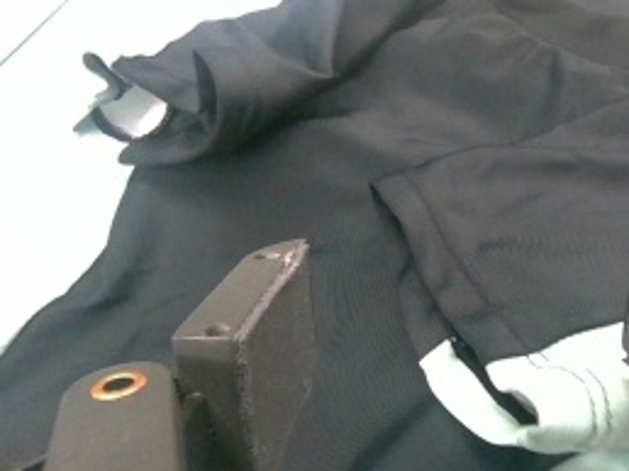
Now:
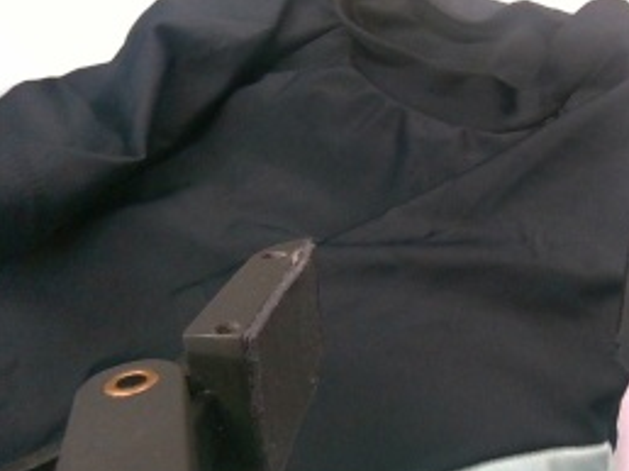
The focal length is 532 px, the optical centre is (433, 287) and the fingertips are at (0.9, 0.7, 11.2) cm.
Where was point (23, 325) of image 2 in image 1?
[211, 219]
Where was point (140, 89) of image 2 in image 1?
[325, 20]
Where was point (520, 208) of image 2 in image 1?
out of view
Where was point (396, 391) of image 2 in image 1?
[584, 261]
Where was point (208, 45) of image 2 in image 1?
out of view
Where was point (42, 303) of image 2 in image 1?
[231, 199]
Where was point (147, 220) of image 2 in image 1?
[327, 133]
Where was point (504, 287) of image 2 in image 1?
out of view
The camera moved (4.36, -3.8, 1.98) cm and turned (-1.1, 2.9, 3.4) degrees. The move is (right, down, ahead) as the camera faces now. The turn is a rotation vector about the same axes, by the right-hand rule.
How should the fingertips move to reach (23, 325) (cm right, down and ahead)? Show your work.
Same point in image 1: (211, 219)
Lens distortion: small
Corrected for the turn = (211, 219) rotated by (1.1, -2.9, -3.4) degrees = (174, 221)
Disparity in x = 174 - 23 = 151 px
Pixels from centre = 174 - 433 = -259 px
Depth = (focal length × move right - pixels from centre × move ahead) / disparity = (532 × 4.36 - (-259) × 1.98) / 151 = (2319.52 - (-512.82)) / 151 = 2832.34 / 151 = 18.8 cm
Right of the camera ≈ -14.7 cm
Down from the camera ≈ 1.4 cm
From the fingertips = (right, down, depth) - fingertips = (-14.7, 1.4, 18.8) - (0.9, 0.7, 11.2) = (-15.6, 0.7, 7.6) cm
Is that point where the fingertips would close? no
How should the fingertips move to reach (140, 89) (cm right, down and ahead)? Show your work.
Same point in image 1: (325, 20)
Lens distortion: small
Corrected for the turn = (325, 20) rotated by (1.1, -2.9, -3.4) degrees = (279, 12)
Disparity in x = 279 - 140 = 139 px
Pixels from centre = 279 - 433 = -154 px
Depth = (focal length × move right - pixels from centre × move ahead) / disparity = (532 × 4.36 - (-154) × 1.98) / 139 = (2319.52 - (-304.92)) / 139 = 2624.44 / 139 = 18.9 cm
Right of the camera ≈ -10.6 cm
Down from the camera ≈ -7.1 cm
From the fingertips = (right, down, depth) - fingertips = (-10.6, -7.1, 18.9) - (0.9, 0.7, 11.2) = (-11.5, -7.8, 7.7) cm
Is that point where the fingertips would close? no
